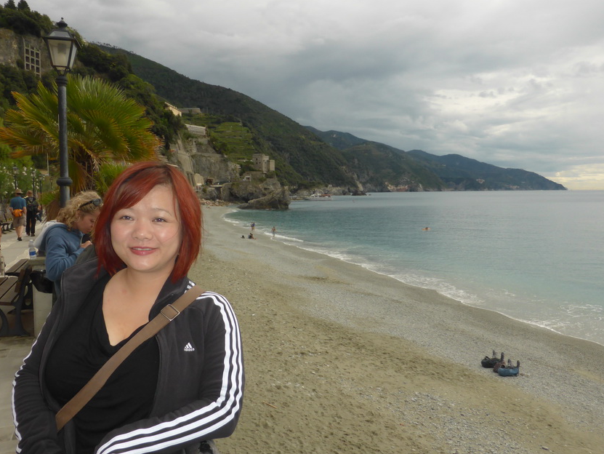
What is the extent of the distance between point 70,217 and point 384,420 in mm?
4488

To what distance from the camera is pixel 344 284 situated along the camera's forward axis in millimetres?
17114

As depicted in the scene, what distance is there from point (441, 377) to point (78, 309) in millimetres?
7510

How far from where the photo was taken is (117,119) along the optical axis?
7.48 metres

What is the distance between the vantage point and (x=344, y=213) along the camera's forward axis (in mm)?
75414

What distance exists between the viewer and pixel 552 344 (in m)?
11.1

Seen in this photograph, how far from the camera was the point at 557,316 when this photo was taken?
47.5 ft

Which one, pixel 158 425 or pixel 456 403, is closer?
pixel 158 425

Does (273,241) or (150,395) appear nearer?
(150,395)

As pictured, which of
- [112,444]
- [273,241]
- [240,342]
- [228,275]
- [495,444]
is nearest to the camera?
[112,444]

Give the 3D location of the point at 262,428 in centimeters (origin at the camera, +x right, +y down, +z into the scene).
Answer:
(-46, 232, 493)

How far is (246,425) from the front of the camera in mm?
4944

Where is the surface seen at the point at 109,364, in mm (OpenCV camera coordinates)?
(-594, 423, 1321)

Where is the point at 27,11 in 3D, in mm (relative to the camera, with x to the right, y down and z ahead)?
(-45542, -35737, 70575)

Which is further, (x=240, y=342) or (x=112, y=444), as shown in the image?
(x=240, y=342)

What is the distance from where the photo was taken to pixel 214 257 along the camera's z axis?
20.9 m

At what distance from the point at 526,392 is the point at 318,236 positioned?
33.0 meters

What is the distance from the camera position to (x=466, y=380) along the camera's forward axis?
7836 mm

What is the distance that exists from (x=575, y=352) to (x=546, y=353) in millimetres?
891

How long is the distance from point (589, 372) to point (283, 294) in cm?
833

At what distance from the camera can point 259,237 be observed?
35.8 meters

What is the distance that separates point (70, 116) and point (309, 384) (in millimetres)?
5906

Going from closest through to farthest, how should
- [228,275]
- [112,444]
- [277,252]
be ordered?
[112,444] < [228,275] < [277,252]
